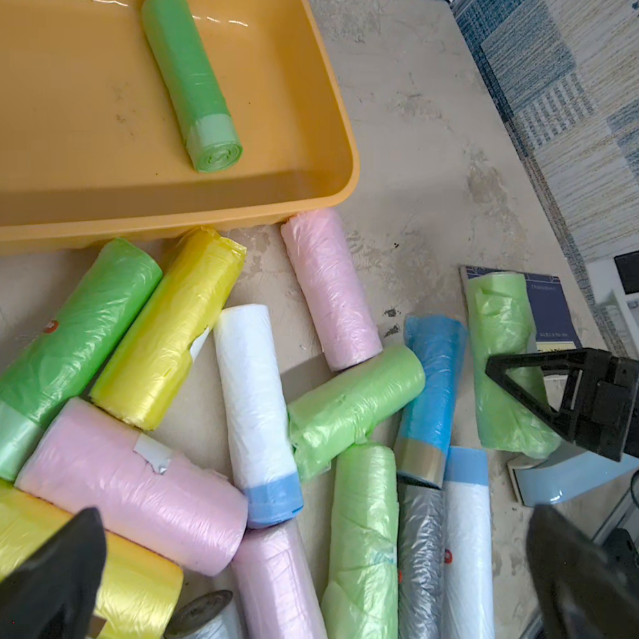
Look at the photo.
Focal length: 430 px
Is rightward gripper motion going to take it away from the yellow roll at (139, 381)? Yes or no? yes
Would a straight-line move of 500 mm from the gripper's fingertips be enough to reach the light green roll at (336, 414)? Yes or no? yes
